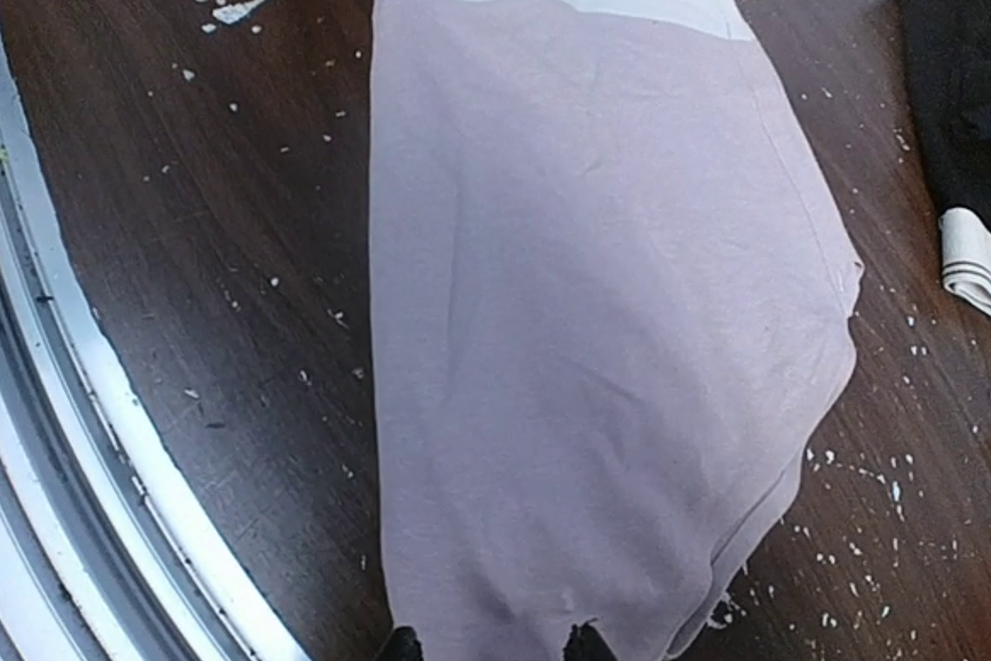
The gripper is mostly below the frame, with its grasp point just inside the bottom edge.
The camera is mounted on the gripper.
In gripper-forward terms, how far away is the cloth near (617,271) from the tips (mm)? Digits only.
102
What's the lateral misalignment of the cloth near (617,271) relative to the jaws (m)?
right: 0.04
